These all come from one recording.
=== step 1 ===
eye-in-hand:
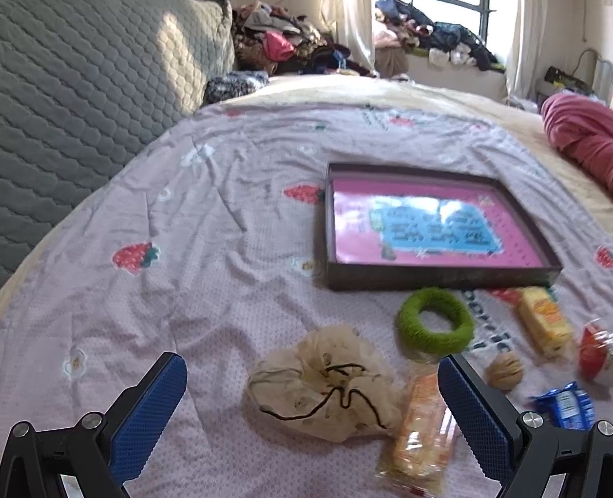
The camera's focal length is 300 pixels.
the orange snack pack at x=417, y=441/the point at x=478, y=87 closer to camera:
orange snack pack at x=417, y=441
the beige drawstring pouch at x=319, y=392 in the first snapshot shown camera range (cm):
16.7
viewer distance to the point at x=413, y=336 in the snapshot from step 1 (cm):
22.9
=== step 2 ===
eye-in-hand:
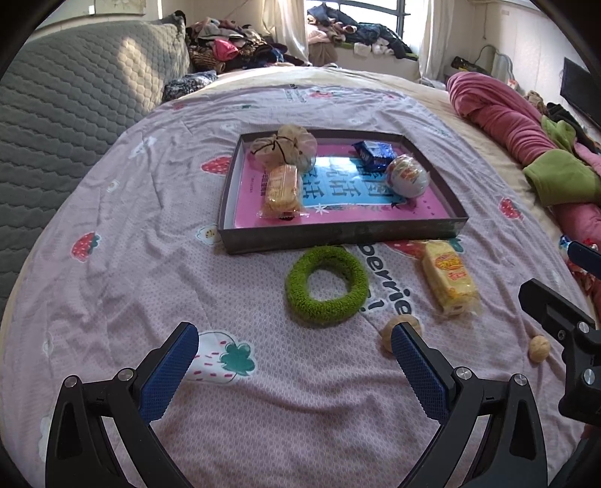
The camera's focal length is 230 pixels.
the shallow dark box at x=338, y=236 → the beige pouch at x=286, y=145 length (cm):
16.1
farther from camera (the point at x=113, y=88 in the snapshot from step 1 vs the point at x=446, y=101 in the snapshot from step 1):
point at x=446, y=101 in the snapshot from step 1
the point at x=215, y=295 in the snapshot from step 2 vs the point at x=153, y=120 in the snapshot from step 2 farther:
point at x=153, y=120 in the snapshot from step 2
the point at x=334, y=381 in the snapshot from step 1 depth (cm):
17.0
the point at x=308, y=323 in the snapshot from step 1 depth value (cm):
26.0
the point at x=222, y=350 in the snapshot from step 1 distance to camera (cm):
23.4
